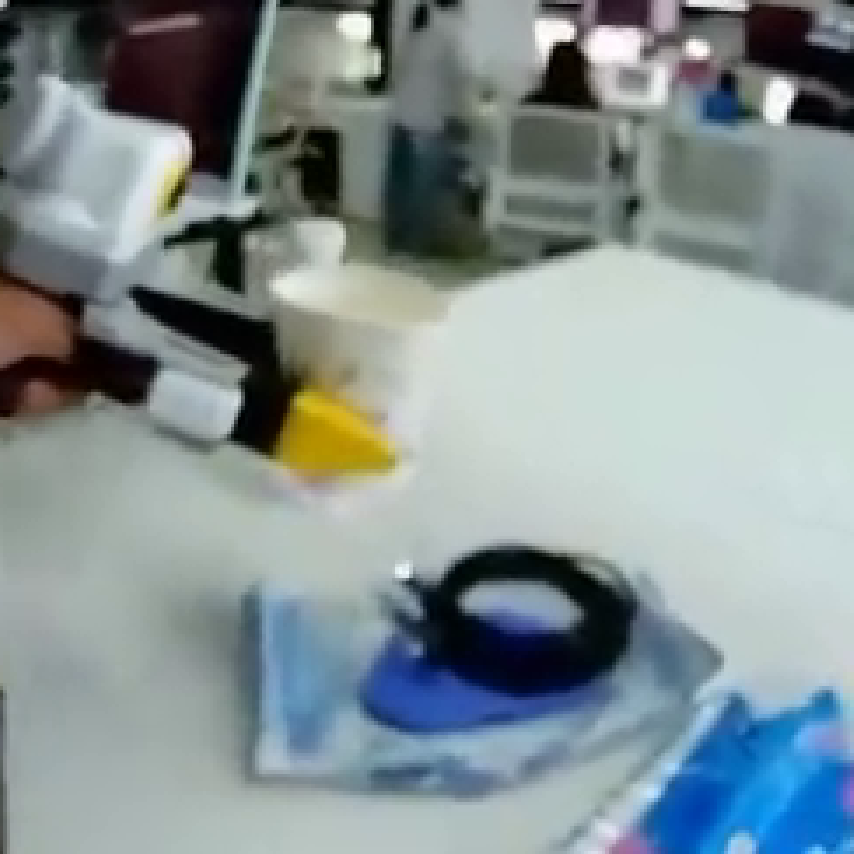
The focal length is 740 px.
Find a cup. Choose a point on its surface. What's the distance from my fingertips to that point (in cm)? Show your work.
Where the fingertips would meet: at (483, 678), depth ≈ 12.8 cm
Cup: at (362, 327), depth ≈ 27.4 cm
Ahead = object depth - fingertip depth = 27.4 - 12.8 = 14.6 cm
Right of the fingertips ≈ -3.3 cm
Down from the fingertips ≈ -7.3 cm
Total distance = sqrt(ahead^2 + right^2 + down^2) = sqrt(14.6^2 + (-3.3)^2 + (-7.3)^2) = 16.7 cm
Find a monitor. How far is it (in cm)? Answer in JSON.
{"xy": [190, 15], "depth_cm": 64.3}
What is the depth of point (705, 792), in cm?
24.9
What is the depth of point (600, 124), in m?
2.670
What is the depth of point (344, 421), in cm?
27.6
